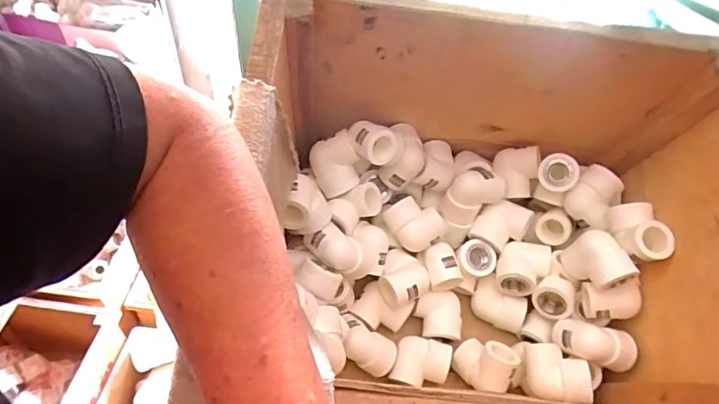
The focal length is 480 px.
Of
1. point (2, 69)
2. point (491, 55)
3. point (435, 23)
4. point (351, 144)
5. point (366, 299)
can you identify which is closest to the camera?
point (2, 69)

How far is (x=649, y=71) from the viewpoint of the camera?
38.9cm

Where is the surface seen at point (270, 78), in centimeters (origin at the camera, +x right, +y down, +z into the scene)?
(-6.2, -8.7, 33.5)

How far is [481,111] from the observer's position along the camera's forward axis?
472mm

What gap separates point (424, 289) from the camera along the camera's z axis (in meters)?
0.50

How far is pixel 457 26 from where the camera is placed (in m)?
0.36

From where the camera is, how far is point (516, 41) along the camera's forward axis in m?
0.38

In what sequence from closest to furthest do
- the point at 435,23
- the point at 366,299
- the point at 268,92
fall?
the point at 268,92 < the point at 435,23 < the point at 366,299

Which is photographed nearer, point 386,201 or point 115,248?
point 386,201

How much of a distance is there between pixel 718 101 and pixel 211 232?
1.307ft

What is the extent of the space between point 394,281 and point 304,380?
0.26m

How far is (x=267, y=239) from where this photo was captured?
0.24 metres

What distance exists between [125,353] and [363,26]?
3.201ft

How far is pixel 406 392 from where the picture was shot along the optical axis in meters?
0.27

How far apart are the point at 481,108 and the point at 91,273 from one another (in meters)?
1.12

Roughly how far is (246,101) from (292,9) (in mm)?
82

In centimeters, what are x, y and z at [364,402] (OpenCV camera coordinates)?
(0.3, 11.3, 26.9)

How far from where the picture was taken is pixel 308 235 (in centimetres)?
44.9

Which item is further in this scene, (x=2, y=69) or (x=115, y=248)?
(x=115, y=248)

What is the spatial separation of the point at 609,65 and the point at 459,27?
0.14m

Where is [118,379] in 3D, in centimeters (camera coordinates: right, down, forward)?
(-52.8, 39.0, 104.5)

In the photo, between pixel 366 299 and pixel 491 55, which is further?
pixel 366 299

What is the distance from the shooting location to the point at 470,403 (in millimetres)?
270
